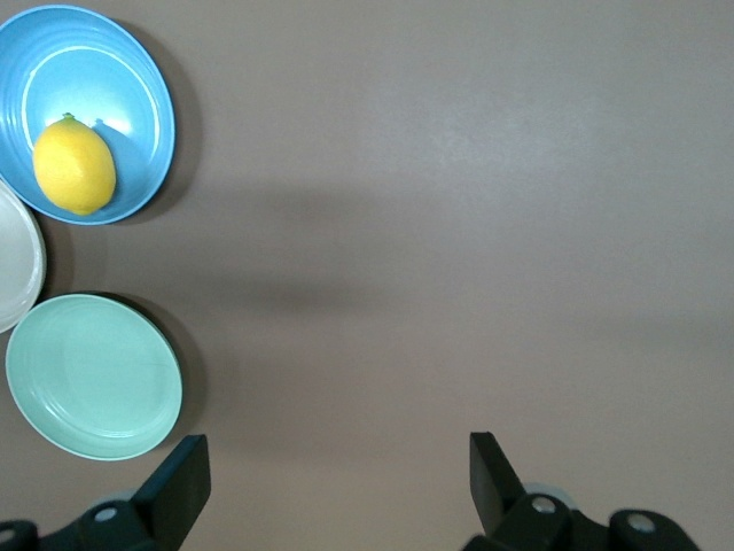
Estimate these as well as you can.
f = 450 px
Of the two, the empty mint-green plate seen at [95, 377] and the yellow lemon seen at [75, 168], the farther is the empty mint-green plate.
The distance from the camera to the blue plate seen at [108, 76] is 425 millimetres.
Point [104, 129] appears at a camera distance of 438 millimetres.
Point [189, 75] has a depth from the camera of 427 millimetres.
Relative to the camera, point [564, 83] sits at a depth of 404 millimetres.
From the viewpoint of this photo, point [141, 83] is 424 millimetres away.
Measured from the camera, point [475, 180] is 429 millimetres away.
The camera sees point [462, 154] at a depth of 425 millimetres.
